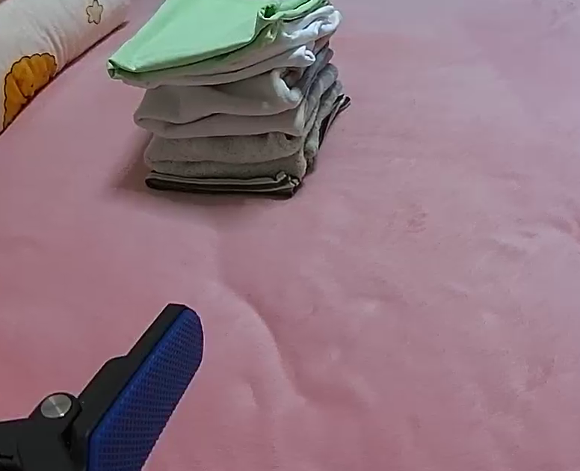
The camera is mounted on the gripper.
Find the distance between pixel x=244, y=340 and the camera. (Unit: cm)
The depth is 46.4 cm.
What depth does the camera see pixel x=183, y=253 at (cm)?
Close to 55.3 cm.
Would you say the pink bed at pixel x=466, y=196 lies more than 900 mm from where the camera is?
No.
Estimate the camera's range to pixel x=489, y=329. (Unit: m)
Looks like 0.422 m.
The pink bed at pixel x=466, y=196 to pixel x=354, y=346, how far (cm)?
Roughly 24.7 cm in a straight line.
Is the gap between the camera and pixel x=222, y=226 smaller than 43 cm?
No.
